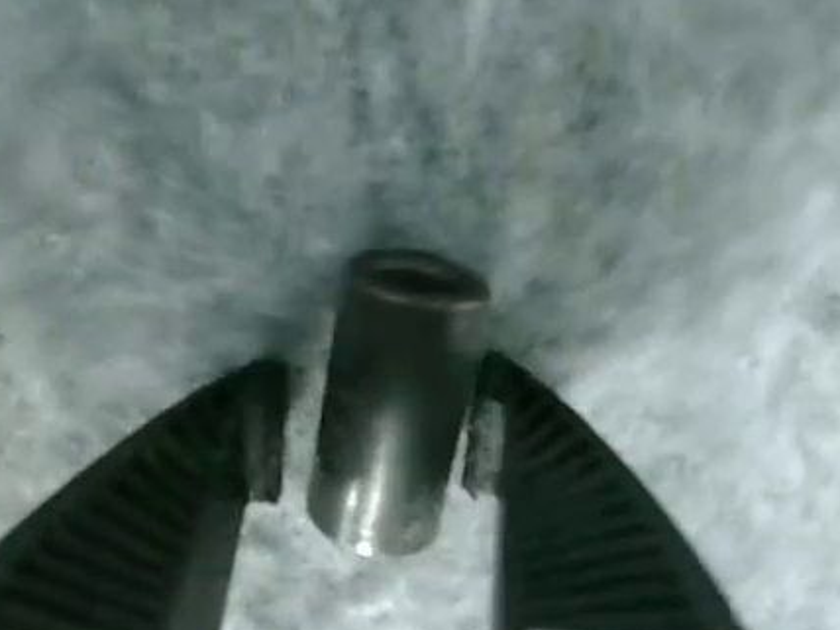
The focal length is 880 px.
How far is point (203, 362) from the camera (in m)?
0.112
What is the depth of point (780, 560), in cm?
13.2
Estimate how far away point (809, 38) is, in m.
0.107
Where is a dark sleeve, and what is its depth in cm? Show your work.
Location: (391, 405)
Opposite edges: (370, 555), (424, 251)
Apparent size = sqrt((424 - 370)^2 + (555 - 251)^2) = 309 px
Physical size ≈ 3.6 cm
Distance from the camera = focal length * physical size / apparent size = 880 * 3.6 / 309 = 10.3 cm
